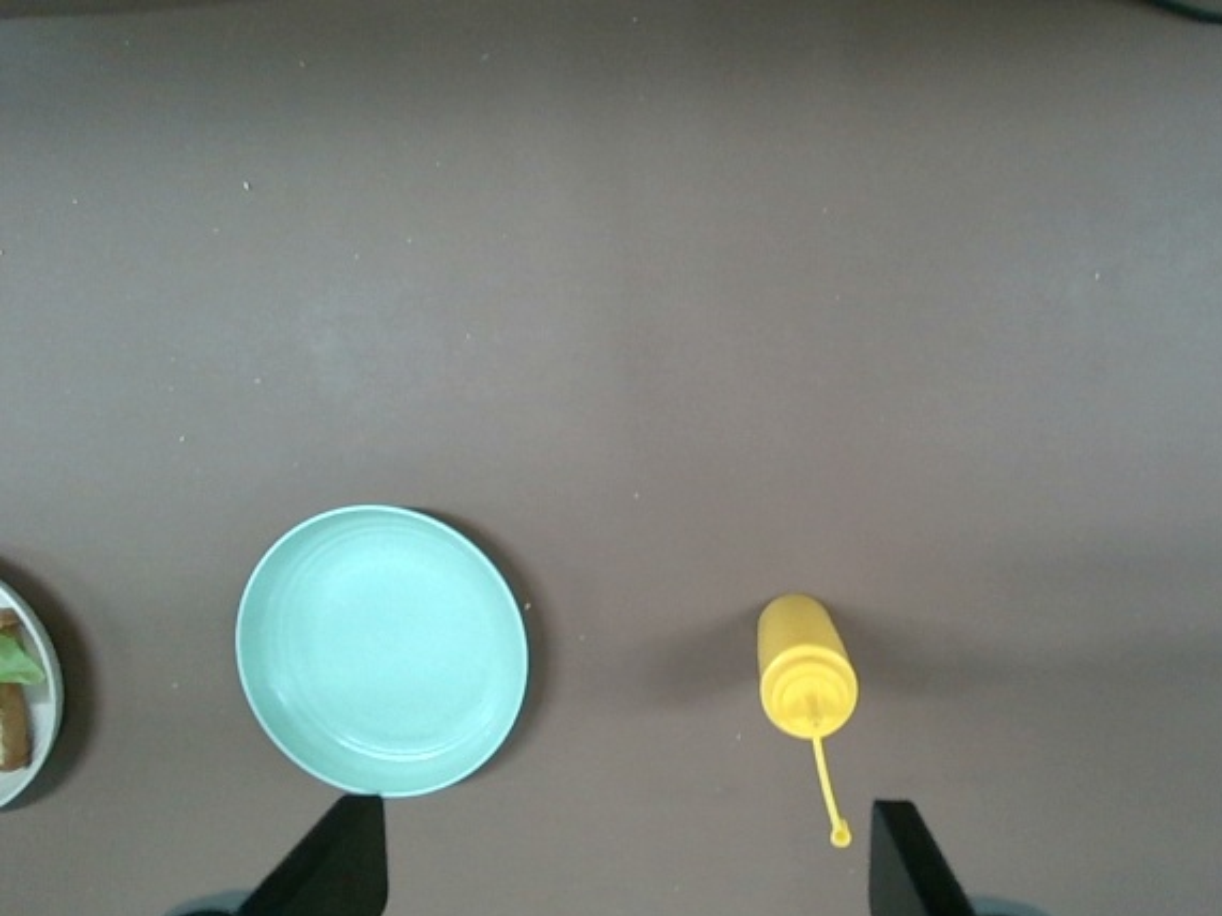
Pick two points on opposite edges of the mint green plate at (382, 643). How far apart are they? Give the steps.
Physical size: about 19.7 cm
Opposite edges: (238, 650), (527, 650)
Apparent size = 527 - 238 = 289 px
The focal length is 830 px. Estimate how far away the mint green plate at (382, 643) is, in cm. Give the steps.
Distance = focal length * physical size / apparent size = 830 * 19.7 / 289 = 56.6 cm
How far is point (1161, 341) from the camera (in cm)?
50.9
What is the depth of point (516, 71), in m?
0.52
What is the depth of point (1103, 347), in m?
0.51
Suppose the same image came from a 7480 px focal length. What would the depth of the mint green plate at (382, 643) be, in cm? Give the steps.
Distance = focal length * physical size / apparent size = 7480 * 19.7 / 289 = 509.9 cm
